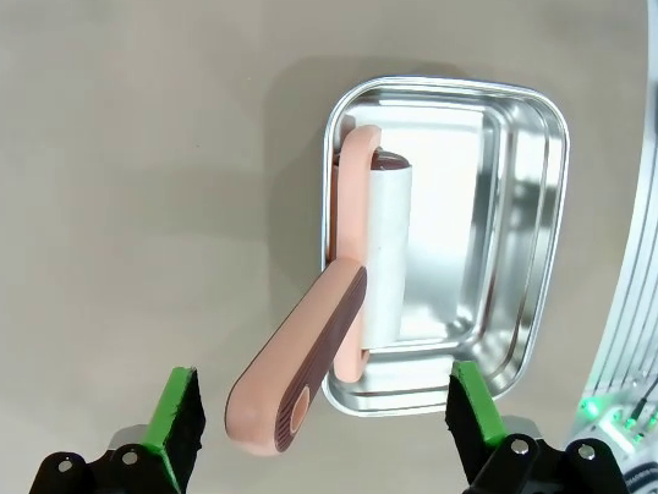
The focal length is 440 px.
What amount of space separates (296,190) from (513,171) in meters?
0.130

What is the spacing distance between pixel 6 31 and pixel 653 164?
637 mm

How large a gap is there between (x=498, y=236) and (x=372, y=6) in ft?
0.519

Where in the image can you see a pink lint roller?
(357, 319)

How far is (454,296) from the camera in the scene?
0.942 ft

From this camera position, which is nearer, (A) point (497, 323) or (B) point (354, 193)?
(B) point (354, 193)

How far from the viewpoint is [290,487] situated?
0.336 m

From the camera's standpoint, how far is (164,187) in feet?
0.794

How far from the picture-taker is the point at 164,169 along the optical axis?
238 millimetres

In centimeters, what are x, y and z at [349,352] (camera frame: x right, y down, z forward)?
(1.1, 5.6, 23.0)

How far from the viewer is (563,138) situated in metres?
0.198

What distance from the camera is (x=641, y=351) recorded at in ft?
1.743

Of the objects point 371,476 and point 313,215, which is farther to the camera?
point 371,476

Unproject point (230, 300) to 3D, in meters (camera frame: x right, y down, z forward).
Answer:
(-0.061, 0.033, 0.270)

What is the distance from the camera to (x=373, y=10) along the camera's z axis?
221 mm

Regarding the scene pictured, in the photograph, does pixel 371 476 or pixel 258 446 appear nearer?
pixel 258 446

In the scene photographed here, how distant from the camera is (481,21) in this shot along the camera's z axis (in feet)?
0.749

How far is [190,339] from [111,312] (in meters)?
0.055
